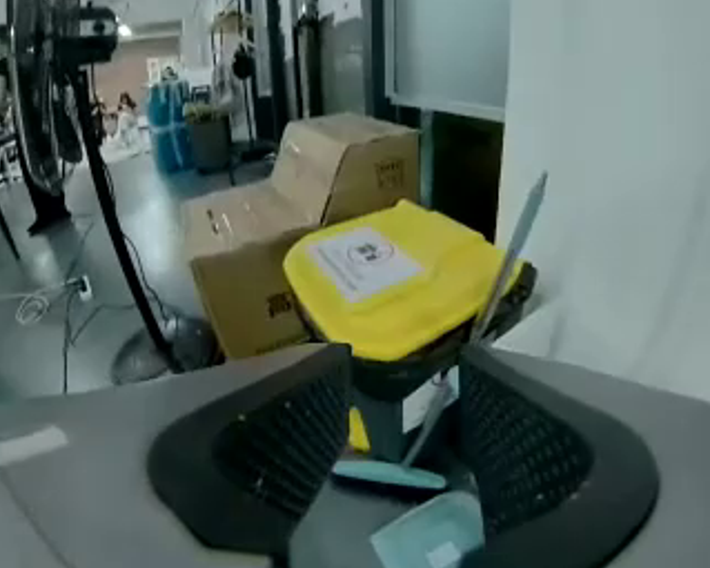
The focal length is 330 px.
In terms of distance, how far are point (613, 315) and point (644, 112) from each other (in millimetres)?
333

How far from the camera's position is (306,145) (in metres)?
1.034

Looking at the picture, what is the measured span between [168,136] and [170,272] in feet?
6.280

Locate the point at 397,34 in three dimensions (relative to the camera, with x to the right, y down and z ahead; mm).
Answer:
(145, -981, 1096)

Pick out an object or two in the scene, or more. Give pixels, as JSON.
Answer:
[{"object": "dustpan", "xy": [430, 553]}]

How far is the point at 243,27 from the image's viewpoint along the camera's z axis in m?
2.195

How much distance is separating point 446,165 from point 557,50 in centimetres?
109.3

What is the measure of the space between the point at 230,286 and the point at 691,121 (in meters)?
0.994

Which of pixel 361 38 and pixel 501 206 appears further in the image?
pixel 361 38

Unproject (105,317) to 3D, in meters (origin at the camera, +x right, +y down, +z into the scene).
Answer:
(-1.050, 0.188, 1.341)

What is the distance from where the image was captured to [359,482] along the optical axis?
2.735ft

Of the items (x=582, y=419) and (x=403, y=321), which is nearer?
(x=582, y=419)

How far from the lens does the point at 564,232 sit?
50.1 centimetres

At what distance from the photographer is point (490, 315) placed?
1.702 feet

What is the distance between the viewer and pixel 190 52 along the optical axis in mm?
3236

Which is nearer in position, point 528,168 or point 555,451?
point 555,451

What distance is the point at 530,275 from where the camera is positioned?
0.570 m

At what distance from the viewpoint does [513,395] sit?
8.5 cm
